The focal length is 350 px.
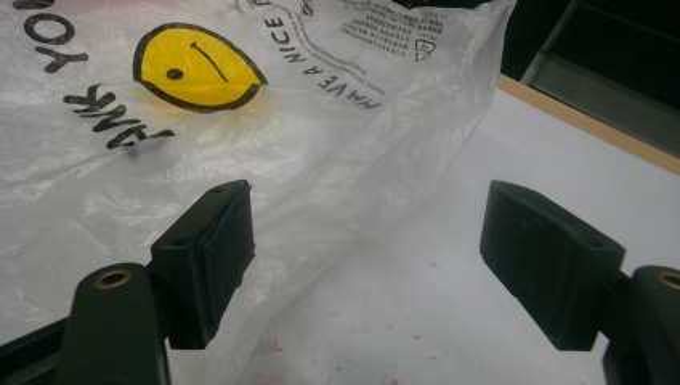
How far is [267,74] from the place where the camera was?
27.5 cm

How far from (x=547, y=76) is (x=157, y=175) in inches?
64.95

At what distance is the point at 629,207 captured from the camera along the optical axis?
275 millimetres

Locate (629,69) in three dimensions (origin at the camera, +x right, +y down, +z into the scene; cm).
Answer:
(107.6, -45.5, 128.4)

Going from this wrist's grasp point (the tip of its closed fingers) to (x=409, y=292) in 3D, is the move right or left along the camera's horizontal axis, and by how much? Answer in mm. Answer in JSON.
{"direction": "right", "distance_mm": 28}

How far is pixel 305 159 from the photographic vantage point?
0.237 metres

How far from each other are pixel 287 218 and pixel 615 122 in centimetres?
165.8

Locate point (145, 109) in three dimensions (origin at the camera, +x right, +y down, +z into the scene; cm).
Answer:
(-13.6, -5.8, 24.3)

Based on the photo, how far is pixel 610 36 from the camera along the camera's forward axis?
126.6cm

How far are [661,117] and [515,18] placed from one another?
0.672 m

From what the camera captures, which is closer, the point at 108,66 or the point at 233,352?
the point at 233,352

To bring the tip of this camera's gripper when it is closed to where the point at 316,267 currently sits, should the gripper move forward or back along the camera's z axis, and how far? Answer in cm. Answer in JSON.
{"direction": "forward", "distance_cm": 7.0}

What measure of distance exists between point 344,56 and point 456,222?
16.3 cm

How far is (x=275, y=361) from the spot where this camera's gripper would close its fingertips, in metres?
0.082

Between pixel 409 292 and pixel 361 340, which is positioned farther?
pixel 409 292

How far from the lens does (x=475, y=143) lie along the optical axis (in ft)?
0.972

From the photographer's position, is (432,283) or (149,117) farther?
(149,117)

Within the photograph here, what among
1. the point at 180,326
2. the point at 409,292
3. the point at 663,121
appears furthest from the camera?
the point at 663,121

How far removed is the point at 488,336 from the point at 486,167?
0.472 ft

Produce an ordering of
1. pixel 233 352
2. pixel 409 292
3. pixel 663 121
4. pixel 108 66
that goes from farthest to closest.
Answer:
1. pixel 663 121
2. pixel 108 66
3. pixel 409 292
4. pixel 233 352

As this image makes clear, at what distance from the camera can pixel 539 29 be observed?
4.589ft

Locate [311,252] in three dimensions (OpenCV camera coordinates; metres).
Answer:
(-0.015, 0.032, 0.188)

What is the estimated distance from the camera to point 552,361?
0.170 metres

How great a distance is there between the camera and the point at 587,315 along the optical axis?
7.1cm

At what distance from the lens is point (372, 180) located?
22.9 centimetres

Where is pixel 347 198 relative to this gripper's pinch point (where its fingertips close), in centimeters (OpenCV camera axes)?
(-0.4, -0.3, 10.4)
